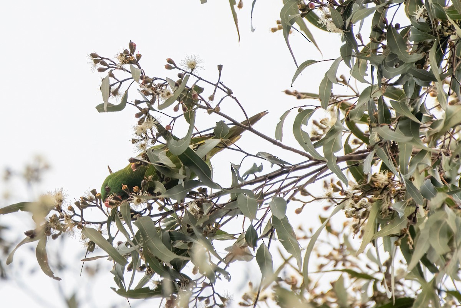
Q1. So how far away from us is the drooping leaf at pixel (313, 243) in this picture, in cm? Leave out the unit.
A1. 77.7

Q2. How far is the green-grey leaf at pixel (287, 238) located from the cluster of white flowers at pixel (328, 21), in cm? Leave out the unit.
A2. 26.0

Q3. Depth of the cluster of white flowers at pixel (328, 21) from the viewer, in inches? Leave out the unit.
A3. 29.0

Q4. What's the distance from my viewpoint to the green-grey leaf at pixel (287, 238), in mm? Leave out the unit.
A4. 750

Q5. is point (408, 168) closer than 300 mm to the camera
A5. No

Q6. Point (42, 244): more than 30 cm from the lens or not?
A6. Yes

